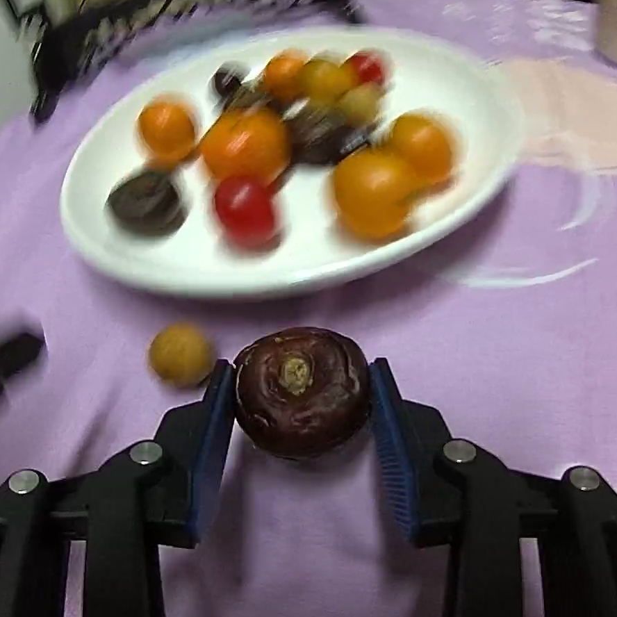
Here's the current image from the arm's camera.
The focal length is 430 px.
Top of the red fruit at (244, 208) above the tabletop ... 35 mm.
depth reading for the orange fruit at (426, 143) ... 177 mm.
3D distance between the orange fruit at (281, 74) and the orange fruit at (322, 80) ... 35 mm.
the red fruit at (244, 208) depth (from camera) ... 172 mm.
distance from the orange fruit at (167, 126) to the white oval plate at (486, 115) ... 178 mm.
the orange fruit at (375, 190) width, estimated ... 34 mm.
